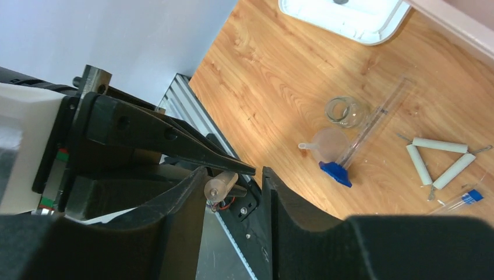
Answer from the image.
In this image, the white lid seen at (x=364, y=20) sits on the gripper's right.
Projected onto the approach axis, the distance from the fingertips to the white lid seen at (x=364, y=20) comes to 29.9 centimeters.
